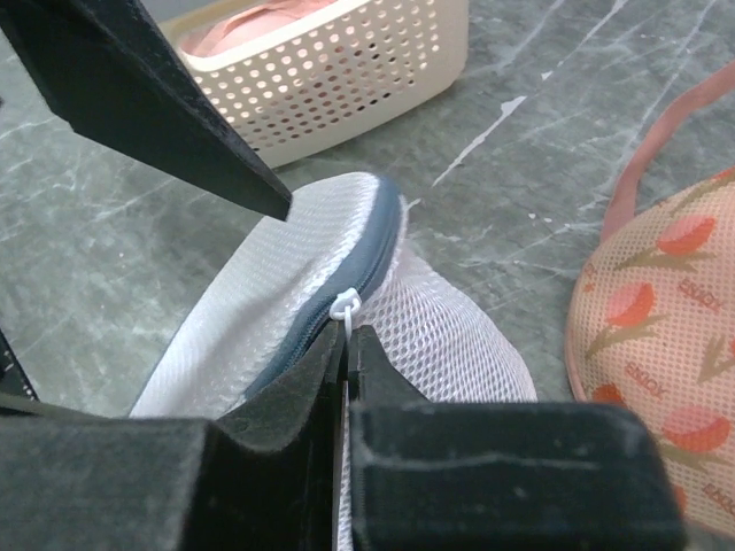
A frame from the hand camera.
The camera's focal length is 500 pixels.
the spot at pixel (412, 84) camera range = 35.7 cm
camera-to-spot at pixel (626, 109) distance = 35.5 cm
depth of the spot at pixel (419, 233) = 36.1 cm
